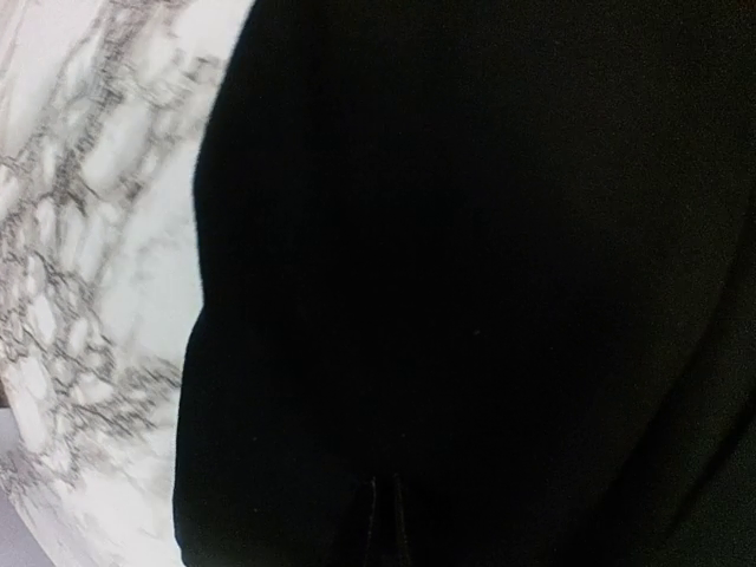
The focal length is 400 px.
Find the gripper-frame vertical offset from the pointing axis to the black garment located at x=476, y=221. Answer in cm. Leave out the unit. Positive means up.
6.9
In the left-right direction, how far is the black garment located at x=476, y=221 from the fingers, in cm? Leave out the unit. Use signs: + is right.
1.5
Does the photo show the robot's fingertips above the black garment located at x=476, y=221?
no
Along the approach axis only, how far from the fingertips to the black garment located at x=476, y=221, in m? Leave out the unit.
0.006
